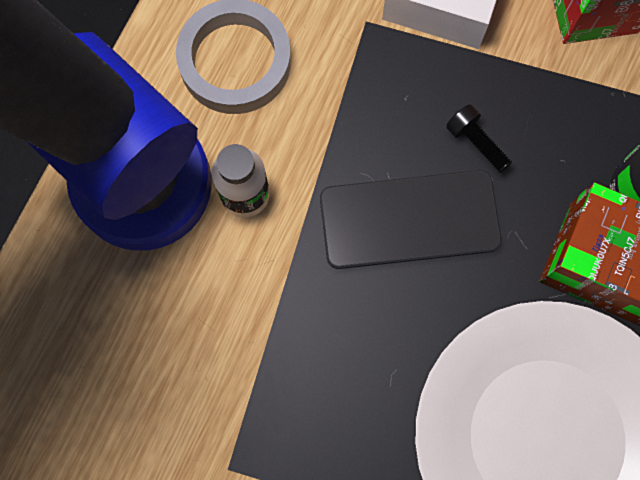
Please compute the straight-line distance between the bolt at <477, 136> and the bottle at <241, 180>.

22.2 centimeters or so.

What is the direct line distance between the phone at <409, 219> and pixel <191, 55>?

Straight line: 24.8 centimeters.

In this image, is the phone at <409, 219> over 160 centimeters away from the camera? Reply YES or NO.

NO

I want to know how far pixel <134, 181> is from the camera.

Somewhere near 62.9 centimeters.

